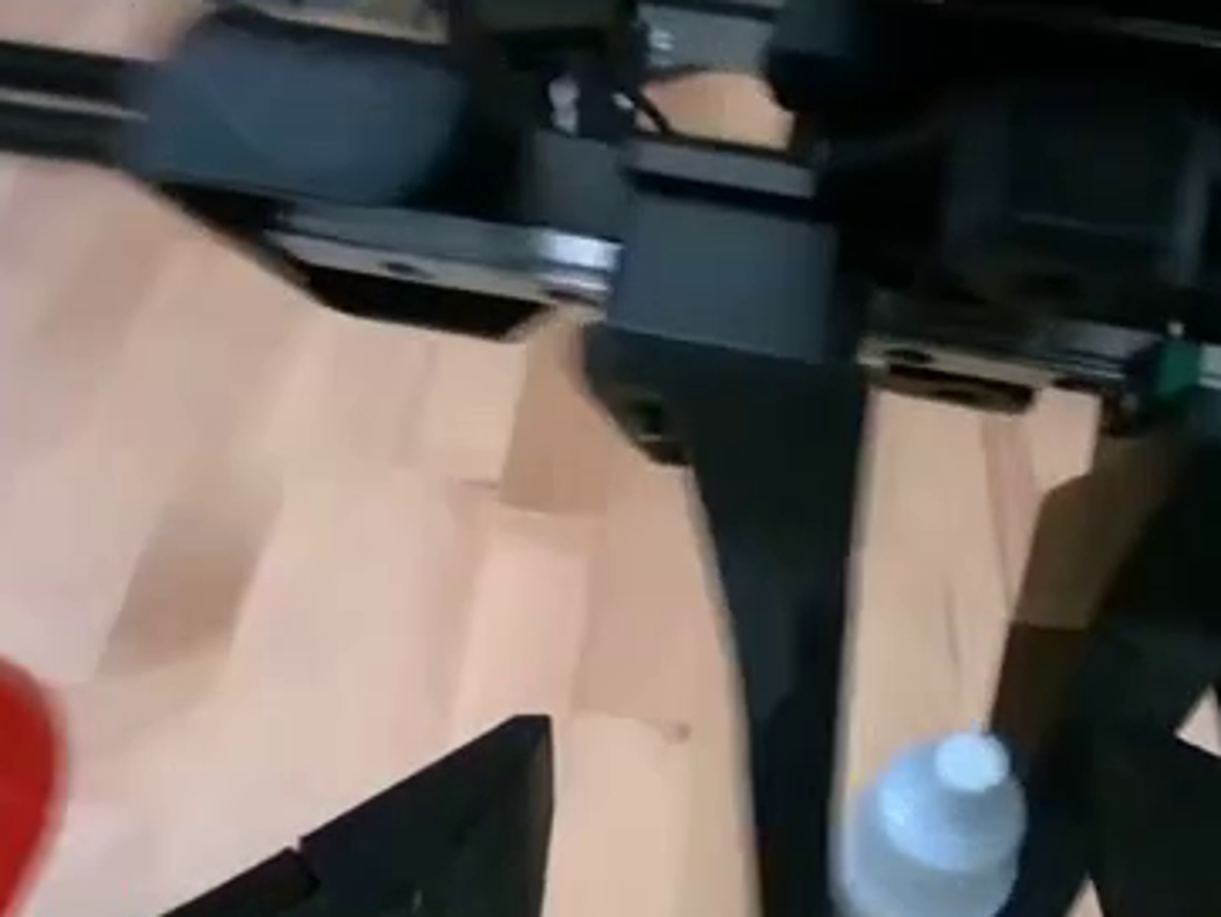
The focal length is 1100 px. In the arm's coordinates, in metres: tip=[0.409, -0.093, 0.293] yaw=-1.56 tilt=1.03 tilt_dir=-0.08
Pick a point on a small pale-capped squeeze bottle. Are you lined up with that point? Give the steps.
Small pale-capped squeeze bottle: at (929, 874)
Going straight down, the gripper lands at: (800, 830)
Error right in the picture ~ 0.006 m
Error up in the picture ~ -0.015 m
Picture right, in the arm's axes = (cos(yaw), sin(yaw)) = (cos(-1.56), sin(-1.56)) = (0.011, -1.000)
Picture up, in the arm's axes = (-sin(yaw), cos(yaw)) = (1.000, 0.011)
Move = error right * picture right + error up * picture up = 0.006 * (0.011, -1.000) + (-0.015) * (1.000, 0.011) = (-0.015, -0.006) m
Goal = tip + move = (0.409, -0.093) + (-0.015, -0.006) = (0.394, -0.099) m
Distance to move = sqrt((-0.015)**2 + (-0.006)**2) = 0.016 m
Lined up (within 0.02 m)? 0.016 < 0.02, so yes
